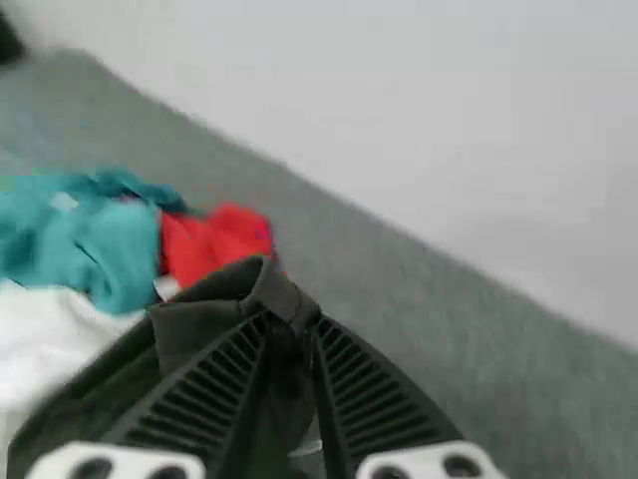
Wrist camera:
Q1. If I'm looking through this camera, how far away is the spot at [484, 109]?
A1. Maybe 35.3 centimetres.

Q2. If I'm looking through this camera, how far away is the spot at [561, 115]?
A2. Maybe 32.5 centimetres.

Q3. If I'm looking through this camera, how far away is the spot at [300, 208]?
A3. Maybe 49.0 centimetres.

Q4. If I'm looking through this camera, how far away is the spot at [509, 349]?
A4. Maybe 41.1 centimetres.

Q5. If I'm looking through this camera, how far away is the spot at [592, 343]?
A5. Maybe 41.9 centimetres.

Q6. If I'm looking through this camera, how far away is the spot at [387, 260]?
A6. Maybe 45.7 centimetres.

